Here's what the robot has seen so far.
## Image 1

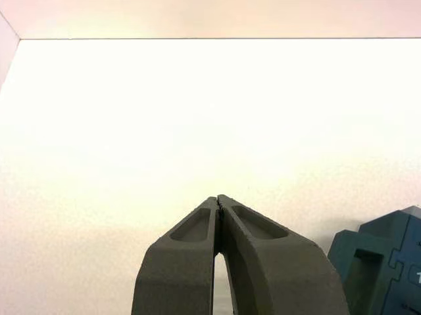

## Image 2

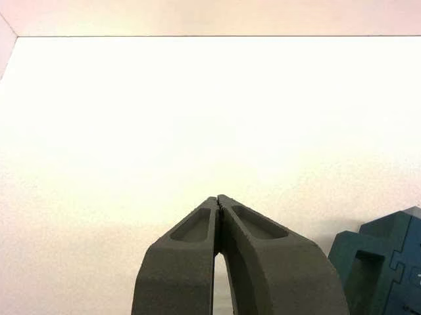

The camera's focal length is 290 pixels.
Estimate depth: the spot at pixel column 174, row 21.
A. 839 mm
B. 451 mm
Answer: B.
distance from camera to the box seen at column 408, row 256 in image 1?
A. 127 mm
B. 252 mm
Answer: B.
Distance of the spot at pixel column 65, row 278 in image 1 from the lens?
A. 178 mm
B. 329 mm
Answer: B.
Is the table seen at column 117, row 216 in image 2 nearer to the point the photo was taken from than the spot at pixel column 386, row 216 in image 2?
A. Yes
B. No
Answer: B.
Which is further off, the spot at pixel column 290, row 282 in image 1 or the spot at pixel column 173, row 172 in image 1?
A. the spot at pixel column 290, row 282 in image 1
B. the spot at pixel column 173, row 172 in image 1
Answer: B.
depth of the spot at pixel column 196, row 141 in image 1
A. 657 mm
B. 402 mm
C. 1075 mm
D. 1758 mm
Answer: B.
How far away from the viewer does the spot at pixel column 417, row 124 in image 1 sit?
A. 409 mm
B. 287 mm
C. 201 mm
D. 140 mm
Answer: A.
